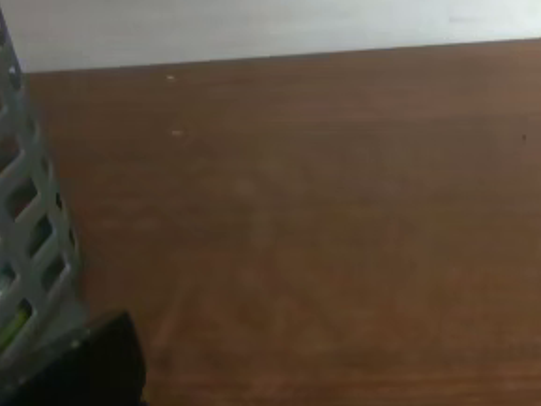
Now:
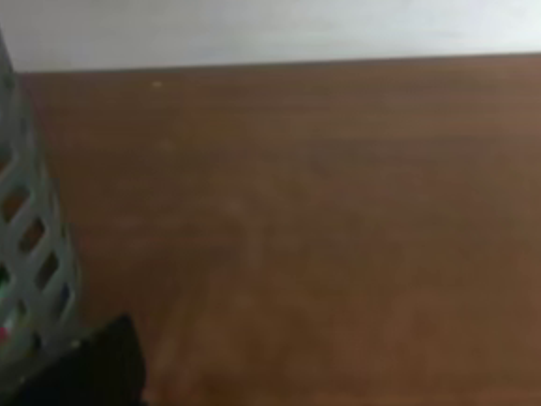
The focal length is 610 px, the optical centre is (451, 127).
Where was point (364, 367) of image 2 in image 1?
[376, 343]
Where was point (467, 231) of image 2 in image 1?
[486, 206]
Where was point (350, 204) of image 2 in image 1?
[364, 184]
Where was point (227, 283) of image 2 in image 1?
[234, 262]
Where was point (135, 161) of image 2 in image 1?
[145, 148]
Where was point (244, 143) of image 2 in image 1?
[255, 128]
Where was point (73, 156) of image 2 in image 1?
[84, 145]
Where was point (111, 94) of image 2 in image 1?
[124, 88]
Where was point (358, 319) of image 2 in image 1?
[371, 294]
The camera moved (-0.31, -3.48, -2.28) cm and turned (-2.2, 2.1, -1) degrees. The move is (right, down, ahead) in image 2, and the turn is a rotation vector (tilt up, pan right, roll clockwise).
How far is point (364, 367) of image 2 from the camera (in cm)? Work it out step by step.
Match in image 1: (376, 343)
Lens distortion: small
Corrected for the turn = (376, 343) rotated by (2.2, -2.1, 1) degrees = (351, 317)
Disparity in y = 317 - 367 = -50 px
Pixels from centre = 317 - 127 = 190 px
Depth = (focal length * move down - pixels from centre * move ahead) / disparity = (610 * (-3.48) - 190 * (-2.28)) / (-50) = (-2122.8 - (-433.2)) / (-50) = -1689.6 / (-50) = 33.8 cm
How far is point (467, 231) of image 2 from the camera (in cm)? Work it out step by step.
Match in image 1: (486, 206)
Lens distortion: small
Corrected for the turn = (486, 206) rotated by (2.2, -2.1, 1) degrees = (462, 183)
Disparity in y = 183 - 231 = -48 px
Pixels from centre = 183 - 127 = 56 px
Depth = (focal length * move down - pixels from centre * move ahead) / disparity = (610 * (-3.48) - 56 * (-2.28)) / (-48) = (-2122.8 - (-127.68)) / (-48) = -1995.12 / (-48) = 41.6 cm
